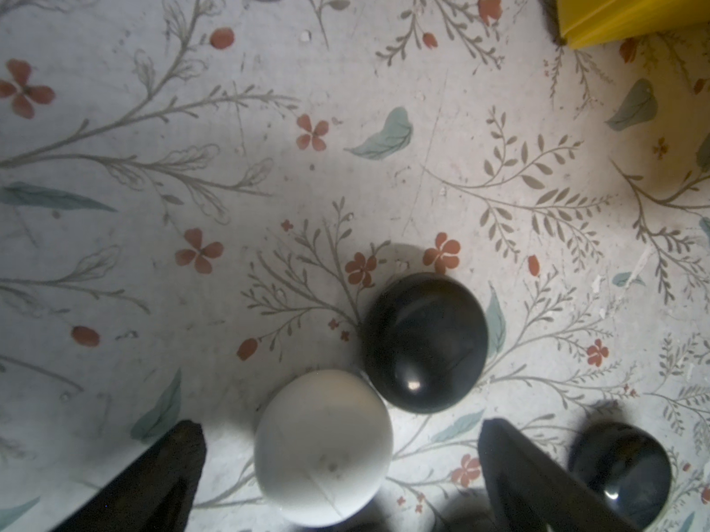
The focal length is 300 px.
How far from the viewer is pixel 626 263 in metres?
0.16

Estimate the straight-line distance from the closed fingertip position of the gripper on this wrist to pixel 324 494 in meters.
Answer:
0.02

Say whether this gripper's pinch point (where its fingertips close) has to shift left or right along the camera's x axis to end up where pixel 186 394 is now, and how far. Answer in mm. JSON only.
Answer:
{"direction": "left", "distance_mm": 53}

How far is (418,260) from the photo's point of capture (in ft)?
0.40

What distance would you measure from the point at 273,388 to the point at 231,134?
0.277 ft

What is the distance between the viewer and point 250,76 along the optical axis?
0.10 metres

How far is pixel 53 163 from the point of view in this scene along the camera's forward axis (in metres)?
0.08

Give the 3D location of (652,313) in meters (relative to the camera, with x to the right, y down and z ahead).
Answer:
(0.158, 0.024, 0.169)

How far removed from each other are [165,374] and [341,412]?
6.0 centimetres

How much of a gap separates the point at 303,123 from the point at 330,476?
111 millimetres

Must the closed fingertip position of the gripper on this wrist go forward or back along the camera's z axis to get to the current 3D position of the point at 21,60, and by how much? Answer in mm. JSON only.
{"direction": "back", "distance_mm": 18}

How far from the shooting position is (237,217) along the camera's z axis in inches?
3.91

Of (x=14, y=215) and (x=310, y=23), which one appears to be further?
(x=310, y=23)

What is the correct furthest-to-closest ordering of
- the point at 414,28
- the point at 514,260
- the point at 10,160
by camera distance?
the point at 514,260 → the point at 414,28 → the point at 10,160

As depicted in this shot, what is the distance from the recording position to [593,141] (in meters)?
0.14

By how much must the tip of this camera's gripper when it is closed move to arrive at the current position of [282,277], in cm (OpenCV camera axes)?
(-2.0, -4.7, 1.1)

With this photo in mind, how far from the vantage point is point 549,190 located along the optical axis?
139 mm

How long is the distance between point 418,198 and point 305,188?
4.5 cm

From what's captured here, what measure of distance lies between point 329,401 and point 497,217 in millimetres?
99

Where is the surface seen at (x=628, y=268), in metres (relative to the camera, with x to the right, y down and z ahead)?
(0.138, 0.001, 0.160)

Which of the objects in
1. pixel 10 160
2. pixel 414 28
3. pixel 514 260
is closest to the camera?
pixel 10 160

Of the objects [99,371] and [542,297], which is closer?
[99,371]

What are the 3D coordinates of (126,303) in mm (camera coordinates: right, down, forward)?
(-73, 11, 91)

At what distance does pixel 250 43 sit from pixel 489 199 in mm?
106

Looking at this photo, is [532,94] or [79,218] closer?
[79,218]

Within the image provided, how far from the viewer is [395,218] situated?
118mm

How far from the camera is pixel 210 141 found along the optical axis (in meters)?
0.09
